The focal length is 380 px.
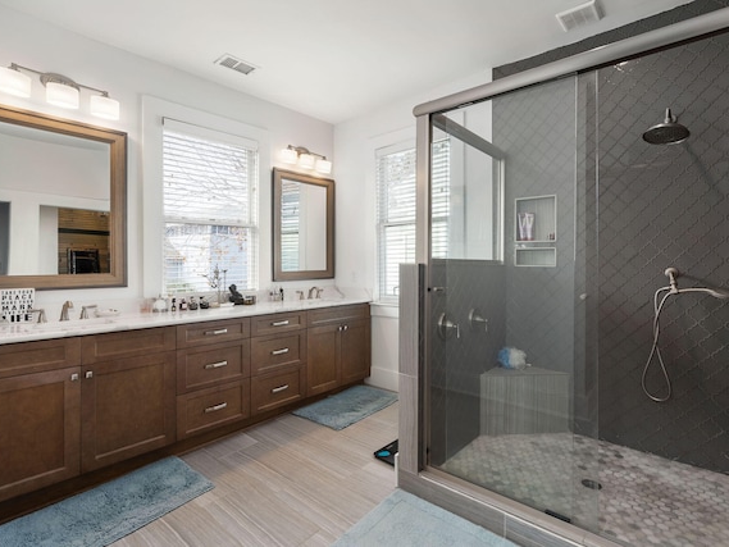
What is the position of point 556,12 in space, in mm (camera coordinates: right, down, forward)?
(1178, -1601, 2339)

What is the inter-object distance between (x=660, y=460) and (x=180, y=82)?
4194 mm

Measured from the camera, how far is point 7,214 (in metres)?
2.31

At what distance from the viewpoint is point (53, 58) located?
247cm

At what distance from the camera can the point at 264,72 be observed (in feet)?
10.2

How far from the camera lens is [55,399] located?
1977 millimetres

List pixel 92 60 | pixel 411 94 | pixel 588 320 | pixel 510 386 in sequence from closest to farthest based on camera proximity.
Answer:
1. pixel 588 320
2. pixel 510 386
3. pixel 92 60
4. pixel 411 94

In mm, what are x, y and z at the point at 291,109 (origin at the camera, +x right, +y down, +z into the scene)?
(-719, -1621, 3814)

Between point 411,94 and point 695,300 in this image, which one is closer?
point 695,300

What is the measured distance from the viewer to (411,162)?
11.9 feet

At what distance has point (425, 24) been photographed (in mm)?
2491

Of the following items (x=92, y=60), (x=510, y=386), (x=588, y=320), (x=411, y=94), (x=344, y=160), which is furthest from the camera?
(x=344, y=160)

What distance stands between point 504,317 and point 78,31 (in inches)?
128

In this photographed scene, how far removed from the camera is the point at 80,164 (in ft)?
8.42

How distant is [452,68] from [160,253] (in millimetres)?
2694

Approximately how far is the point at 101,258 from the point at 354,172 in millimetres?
2384

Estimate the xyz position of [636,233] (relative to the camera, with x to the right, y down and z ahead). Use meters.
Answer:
(1.66, -0.24, 2.32)

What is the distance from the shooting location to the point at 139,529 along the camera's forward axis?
1.78m

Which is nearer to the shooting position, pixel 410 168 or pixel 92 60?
pixel 92 60

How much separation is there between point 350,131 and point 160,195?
2.03 meters

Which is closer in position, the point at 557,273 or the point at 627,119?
the point at 557,273

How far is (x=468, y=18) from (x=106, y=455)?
334 cm

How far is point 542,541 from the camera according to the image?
157cm
